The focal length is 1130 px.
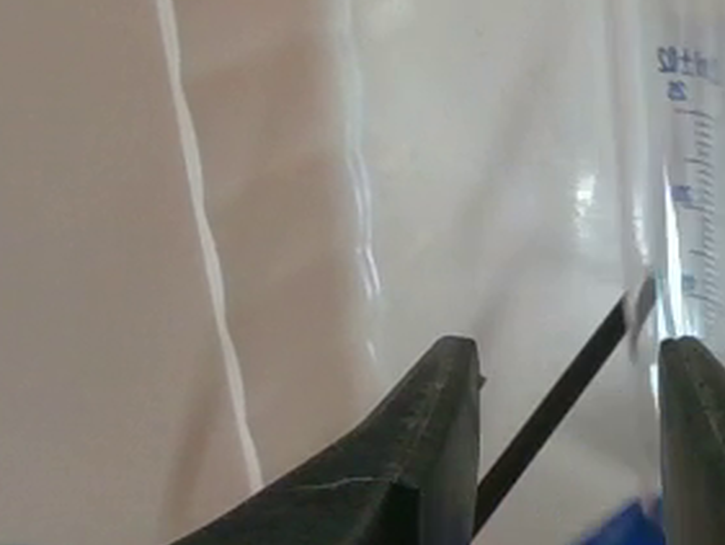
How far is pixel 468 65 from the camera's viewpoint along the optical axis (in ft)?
0.790

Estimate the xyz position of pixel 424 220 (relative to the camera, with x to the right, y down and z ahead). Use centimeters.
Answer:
(1.6, -1.2, 27.2)

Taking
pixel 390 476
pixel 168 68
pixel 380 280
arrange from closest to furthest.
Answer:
pixel 390 476 → pixel 168 68 → pixel 380 280

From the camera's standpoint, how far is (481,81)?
24.1 centimetres

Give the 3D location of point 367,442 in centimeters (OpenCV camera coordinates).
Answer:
(0.1, 1.6, 10.8)

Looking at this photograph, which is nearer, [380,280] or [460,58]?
[460,58]

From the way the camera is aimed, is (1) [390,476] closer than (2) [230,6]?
Yes

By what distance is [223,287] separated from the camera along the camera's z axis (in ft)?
0.887

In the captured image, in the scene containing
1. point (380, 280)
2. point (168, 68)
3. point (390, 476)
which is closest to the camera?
point (390, 476)

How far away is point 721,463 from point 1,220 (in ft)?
0.531

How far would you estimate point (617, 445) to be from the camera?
0.885 ft

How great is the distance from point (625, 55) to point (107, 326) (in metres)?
0.121

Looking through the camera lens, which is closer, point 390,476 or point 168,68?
point 390,476

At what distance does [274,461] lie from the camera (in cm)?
30.2

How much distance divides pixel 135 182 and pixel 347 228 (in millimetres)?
60

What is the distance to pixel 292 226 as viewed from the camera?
27.6 centimetres

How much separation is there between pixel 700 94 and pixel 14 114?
12.7 centimetres

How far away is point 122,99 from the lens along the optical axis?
23.4cm

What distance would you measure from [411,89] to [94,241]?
74 millimetres

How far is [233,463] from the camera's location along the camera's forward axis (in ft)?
0.958

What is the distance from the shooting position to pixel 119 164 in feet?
0.784

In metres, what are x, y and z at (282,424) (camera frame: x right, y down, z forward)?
(-0.019, 0.039, 0.299)

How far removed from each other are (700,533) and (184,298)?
0.182 meters
